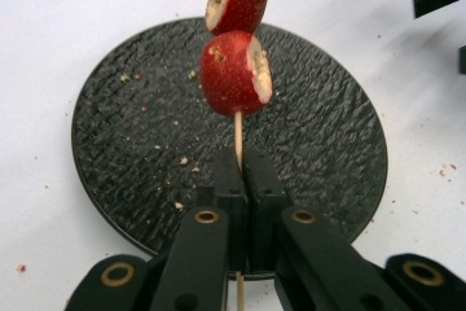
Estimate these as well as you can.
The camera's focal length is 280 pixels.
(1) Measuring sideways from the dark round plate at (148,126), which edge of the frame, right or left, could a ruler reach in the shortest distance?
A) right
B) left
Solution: B) left
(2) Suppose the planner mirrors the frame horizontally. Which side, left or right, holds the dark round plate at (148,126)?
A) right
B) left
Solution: A) right
